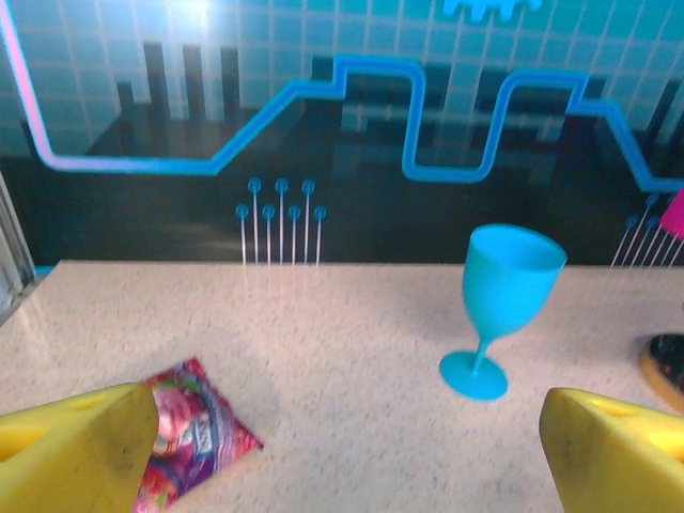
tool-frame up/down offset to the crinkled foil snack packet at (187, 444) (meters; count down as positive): 0.22
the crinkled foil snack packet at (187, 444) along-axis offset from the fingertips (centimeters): 16
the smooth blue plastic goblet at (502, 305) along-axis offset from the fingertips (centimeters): 24
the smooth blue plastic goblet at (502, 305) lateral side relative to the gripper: right
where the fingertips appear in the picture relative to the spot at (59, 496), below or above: above
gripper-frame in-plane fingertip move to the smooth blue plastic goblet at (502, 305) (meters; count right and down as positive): [0.14, 0.13]
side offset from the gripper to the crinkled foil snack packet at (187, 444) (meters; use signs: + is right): -0.13
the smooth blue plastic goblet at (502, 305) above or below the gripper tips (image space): above
